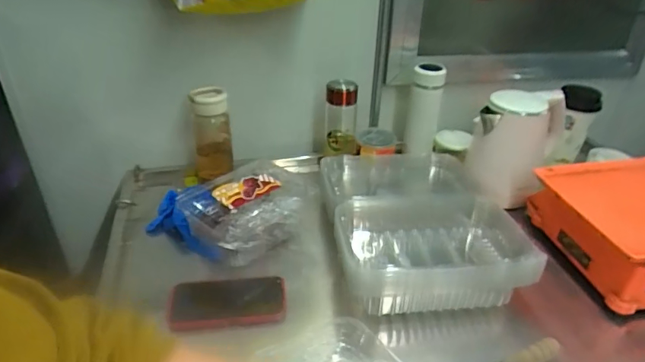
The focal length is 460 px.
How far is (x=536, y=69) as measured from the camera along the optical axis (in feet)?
3.53

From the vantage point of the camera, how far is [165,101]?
39.83 inches

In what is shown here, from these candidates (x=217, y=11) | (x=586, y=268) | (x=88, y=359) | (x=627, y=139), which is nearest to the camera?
(x=88, y=359)

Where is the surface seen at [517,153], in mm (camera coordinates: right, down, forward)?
(369, -53, 877)

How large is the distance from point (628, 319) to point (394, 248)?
1.161 ft

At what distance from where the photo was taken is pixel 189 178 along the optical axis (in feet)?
3.15

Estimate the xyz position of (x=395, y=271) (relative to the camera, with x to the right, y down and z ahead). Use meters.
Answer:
(0.095, 0.119, 0.608)

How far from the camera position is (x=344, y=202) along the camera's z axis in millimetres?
756

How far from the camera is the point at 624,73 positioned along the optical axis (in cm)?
107.4

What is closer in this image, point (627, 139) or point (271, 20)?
point (271, 20)

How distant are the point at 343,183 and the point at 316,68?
0.25 meters

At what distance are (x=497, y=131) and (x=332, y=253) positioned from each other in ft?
1.24

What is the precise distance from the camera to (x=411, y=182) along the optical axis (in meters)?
0.94

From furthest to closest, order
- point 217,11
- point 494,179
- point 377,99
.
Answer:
point 377,99, point 494,179, point 217,11

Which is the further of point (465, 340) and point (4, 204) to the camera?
point (4, 204)

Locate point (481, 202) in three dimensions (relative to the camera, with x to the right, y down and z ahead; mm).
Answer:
(268, 37, 782)

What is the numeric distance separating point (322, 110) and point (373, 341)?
23.02 inches

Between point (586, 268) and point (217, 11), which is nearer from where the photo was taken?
point (586, 268)

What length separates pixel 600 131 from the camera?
1.18 m

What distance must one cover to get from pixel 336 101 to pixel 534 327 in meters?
0.53

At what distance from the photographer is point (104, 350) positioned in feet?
0.93

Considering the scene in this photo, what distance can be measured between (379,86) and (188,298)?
0.61 metres

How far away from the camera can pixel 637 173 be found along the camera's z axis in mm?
791
